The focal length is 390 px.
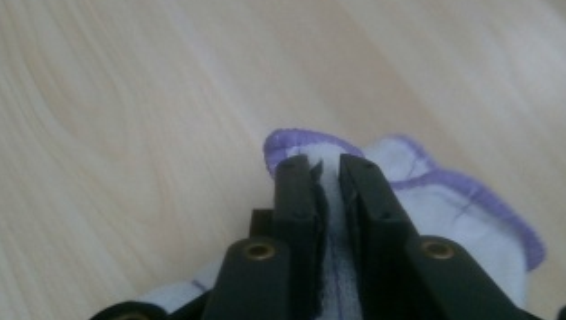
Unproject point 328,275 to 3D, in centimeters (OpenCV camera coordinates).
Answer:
(1.0, 2.6, 8.7)

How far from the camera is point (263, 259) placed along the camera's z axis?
6.8cm

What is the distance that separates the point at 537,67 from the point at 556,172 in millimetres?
56

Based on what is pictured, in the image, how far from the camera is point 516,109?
17.9 centimetres

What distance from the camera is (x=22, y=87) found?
0.146 metres

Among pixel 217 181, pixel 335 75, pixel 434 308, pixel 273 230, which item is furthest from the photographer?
pixel 335 75

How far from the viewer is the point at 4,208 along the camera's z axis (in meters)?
0.130

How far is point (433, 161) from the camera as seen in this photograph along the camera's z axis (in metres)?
0.161

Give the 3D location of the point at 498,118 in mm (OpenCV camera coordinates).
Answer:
(97, -19, 175)

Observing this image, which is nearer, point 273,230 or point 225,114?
point 273,230

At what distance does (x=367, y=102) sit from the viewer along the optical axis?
0.167 meters

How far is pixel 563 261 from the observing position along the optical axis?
6.06 inches

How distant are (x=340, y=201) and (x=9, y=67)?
0.136m

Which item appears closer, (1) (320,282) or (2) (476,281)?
(2) (476,281)

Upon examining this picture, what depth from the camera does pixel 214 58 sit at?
16.4 centimetres

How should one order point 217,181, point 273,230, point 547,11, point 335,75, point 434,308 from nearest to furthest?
point 434,308, point 273,230, point 217,181, point 335,75, point 547,11

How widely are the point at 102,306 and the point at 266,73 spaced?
105 millimetres

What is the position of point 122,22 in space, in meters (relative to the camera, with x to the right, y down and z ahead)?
(-0.067, -0.057, 0.163)

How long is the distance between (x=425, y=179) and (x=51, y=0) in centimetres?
16.9

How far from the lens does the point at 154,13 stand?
16.7 cm

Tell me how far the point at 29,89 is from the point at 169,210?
7.1 cm

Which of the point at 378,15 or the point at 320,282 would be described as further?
the point at 378,15

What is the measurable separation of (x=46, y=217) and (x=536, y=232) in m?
0.183
